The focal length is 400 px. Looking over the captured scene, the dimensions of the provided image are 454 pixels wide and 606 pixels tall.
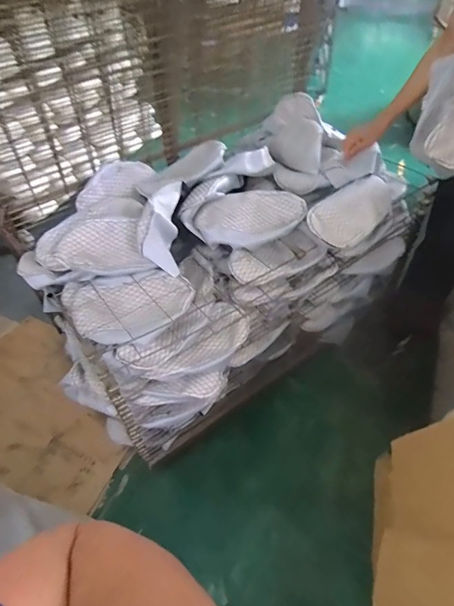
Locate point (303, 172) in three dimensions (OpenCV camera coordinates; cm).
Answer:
(24.1, -40.8, 124.3)

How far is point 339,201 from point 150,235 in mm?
526

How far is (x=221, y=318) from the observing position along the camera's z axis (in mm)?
1053

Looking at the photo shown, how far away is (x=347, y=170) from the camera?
3.904ft

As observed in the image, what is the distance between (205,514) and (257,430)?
11.77 inches

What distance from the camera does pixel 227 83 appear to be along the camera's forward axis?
129.0 centimetres

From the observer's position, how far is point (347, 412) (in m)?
1.36

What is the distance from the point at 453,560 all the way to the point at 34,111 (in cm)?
127.6

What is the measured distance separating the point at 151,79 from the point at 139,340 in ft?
2.47

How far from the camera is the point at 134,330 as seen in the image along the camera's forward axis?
927mm

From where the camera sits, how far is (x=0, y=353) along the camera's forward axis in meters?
1.62

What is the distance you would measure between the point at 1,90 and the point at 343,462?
1382 millimetres

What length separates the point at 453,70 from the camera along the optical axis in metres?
0.83

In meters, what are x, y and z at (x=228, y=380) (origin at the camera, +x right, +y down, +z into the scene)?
(0.003, 0.240, 1.225)

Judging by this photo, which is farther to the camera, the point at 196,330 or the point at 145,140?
the point at 145,140

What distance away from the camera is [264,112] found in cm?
148.1

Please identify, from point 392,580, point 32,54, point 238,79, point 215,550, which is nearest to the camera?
point 392,580

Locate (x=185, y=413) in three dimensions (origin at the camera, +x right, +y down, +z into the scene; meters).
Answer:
(-0.119, 0.320, 1.146)

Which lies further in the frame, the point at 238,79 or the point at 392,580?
the point at 238,79

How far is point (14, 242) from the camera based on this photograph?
1239 millimetres

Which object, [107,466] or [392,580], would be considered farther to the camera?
[107,466]

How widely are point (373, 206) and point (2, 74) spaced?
0.98 metres

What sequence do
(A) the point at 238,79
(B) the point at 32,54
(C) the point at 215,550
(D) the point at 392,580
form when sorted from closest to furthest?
(D) the point at 392,580
(B) the point at 32,54
(C) the point at 215,550
(A) the point at 238,79
